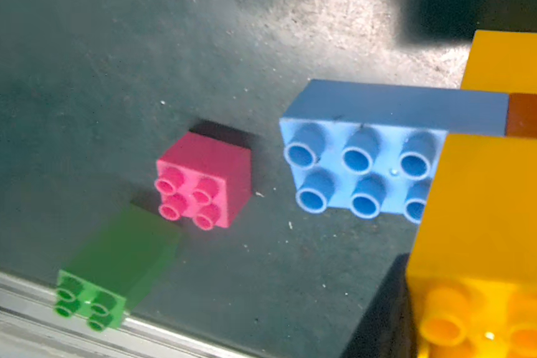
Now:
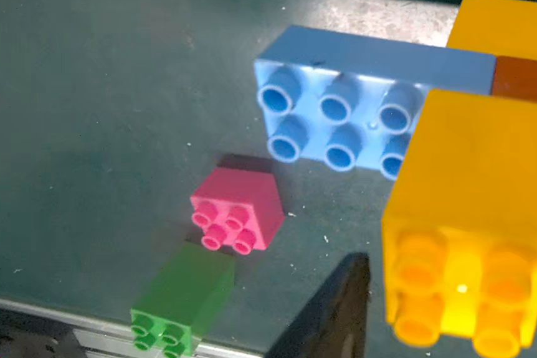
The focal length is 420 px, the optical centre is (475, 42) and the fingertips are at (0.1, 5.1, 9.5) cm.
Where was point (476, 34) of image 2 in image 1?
[489, 71]
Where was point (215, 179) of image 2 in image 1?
[185, 144]
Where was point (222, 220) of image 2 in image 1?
[188, 190]
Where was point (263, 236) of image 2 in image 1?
[228, 214]
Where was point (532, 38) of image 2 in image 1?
out of view
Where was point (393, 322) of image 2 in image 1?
out of view
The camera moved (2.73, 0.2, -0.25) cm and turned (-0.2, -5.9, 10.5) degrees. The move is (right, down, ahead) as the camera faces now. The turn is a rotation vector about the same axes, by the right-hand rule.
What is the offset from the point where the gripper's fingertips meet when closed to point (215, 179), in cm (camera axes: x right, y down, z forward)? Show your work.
Match in image 1: (185, 144)
Lens distortion: small
With the camera's turn undone = (185, 144) rotated by (0.2, 5.9, -10.5) degrees = (266, 181)
Parallax in x = 266 - 215 = 51 px
Pixels from centre = 266 - 475 = -209 px
Depth = (focal length × move right - pixels from centre × move ahead) / parallax = (420 × 2.73 - (-209) × (-0.25)) / 51 = (1146.6 - 52.25) / 51 = 1094.35 / 51 = 21.5 cm
Right of the camera ≈ -13.4 cm
Down from the camera ≈ 6.6 cm
From the fingertips = (right, down, depth) - fingertips = (-13.4, 6.6, 21.5) - (0.1, 5.1, 9.5) = (-13.5, 1.5, 12.0) cm
Between the fingers? no
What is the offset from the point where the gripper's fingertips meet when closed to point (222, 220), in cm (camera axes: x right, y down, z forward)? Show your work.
Match in image 1: (188, 190)
Lens distortion: small
With the camera's turn undone = (188, 190) rotated by (0.2, 5.9, -10.5) degrees = (277, 223)
Parallax in x = 277 - 222 = 55 px
Pixels from centre = 277 - 475 = -198 px
Depth = (focal length × move right - pixels from centre × move ahead) / parallax = (420 × 2.73 - (-198) × (-0.25)) / 55 = (1146.6 - 49.5) / 55 = 1097.1 / 55 = 19.9 cm
Right of the camera ≈ -12.0 cm
Down from the camera ≈ 7.9 cm
From the fingertips = (right, down, depth) - fingertips = (-12.0, 7.9, 19.9) - (0.1, 5.1, 9.5) = (-12.1, 2.8, 10.4) cm
Between the fingers? no
